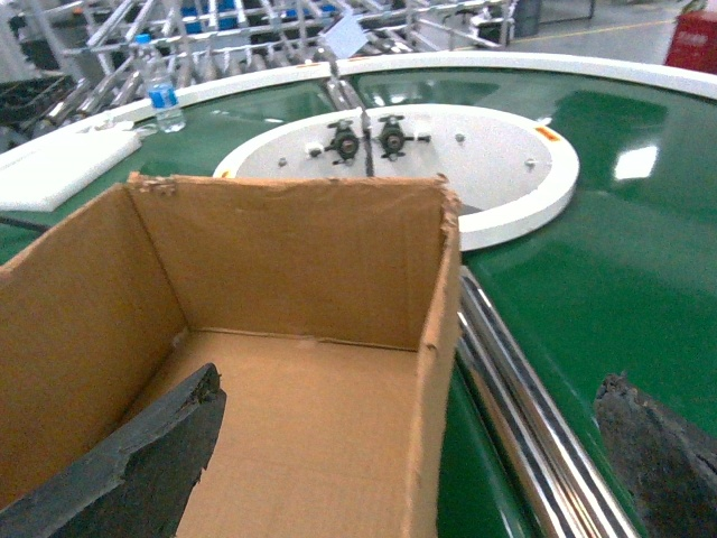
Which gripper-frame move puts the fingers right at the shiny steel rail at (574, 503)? Right by 15.9 cm, down by 27.1 cm and forward by 14.5 cm
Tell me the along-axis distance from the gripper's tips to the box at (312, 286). Roughly 30.8 cm
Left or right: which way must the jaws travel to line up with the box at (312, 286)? Left
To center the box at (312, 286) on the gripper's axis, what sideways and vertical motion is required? Left by 6.7 cm and down by 16.6 cm
